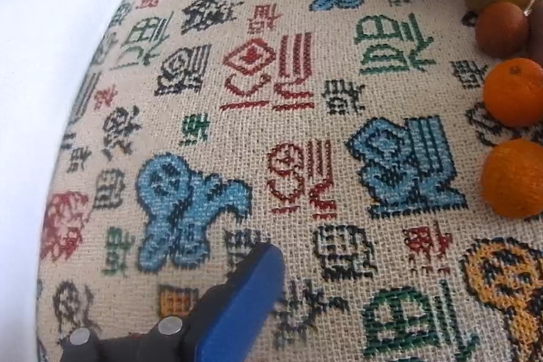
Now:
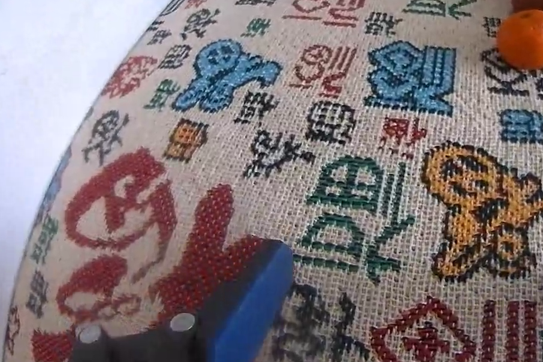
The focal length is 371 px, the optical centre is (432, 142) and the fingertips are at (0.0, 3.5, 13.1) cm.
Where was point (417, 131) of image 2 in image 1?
[441, 237]
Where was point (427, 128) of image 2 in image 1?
[450, 231]
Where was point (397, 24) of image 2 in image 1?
[361, 93]
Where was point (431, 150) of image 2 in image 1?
[464, 255]
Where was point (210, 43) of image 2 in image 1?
[145, 162]
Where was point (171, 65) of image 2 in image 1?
[108, 202]
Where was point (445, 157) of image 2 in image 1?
[481, 260]
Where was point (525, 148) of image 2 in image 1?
out of view
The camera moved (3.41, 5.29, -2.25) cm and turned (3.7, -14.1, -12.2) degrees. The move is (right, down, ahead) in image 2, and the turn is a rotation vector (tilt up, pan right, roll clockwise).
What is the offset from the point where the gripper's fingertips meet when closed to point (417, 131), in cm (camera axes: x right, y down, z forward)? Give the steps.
In image 1: (441, 237)
Lens distortion: small
With the camera's turn undone = (441, 237) rotated by (-3.7, 14.1, 12.2) degrees = (511, 276)
Disparity in y = 276 - 131 = 145 px
Pixels from centre = 276 - 142 = 134 px
Depth = (focal length * move down - pixels from centre * move ahead) / disparity = (371 * 5.29 - 134 * (-2.25)) / 145 = (1962.59 - (-301.5)) / 145 = 2264.09 / 145 = 15.6 cm
Right of the camera = (x - centre x) * depth / focal length = (417 - 432) * 15.6 / 371 = -0.6 cm
Down from the camera = (y - centre y) * depth / focal length = (131 - 142) * 15.6 / 371 = -0.5 cm
Offset = (right, down, depth) - fingertips = (-0.6, -0.5, 15.6) - (0.0, 3.5, 13.1) = (-0.6, -4.0, 2.5) cm
Would closing now pinch that exact spot? no
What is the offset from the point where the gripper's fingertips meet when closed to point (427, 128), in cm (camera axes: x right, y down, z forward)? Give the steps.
In image 1: (450, 231)
Lens distortion: small
With the camera's turn undone = (450, 231) rotated by (-3.7, 14.1, 12.2) degrees = (522, 273)
Disparity in y = 273 - 128 = 145 px
Pixels from centre = 273 - 142 = 131 px
Depth = (focal length * move down - pixels from centre * move ahead) / disparity = (371 * 5.29 - 131 * (-2.25)) / 145 = (1962.59 - (-294.75)) / 145 = 2257.34 / 145 = 15.6 cm
Right of the camera = (x - centre x) * depth / focal length = (427 - 432) * 15.6 / 371 = -0.2 cm
Down from the camera = (y - centre y) * depth / focal length = (128 - 142) * 15.6 / 371 = -0.6 cm
Offset = (right, down, depth) - fingertips = (-0.2, -0.6, 15.6) - (0.0, 3.5, 13.1) = (-0.2, -4.1, 2.5) cm
Would closing now pinch that exact spot? no
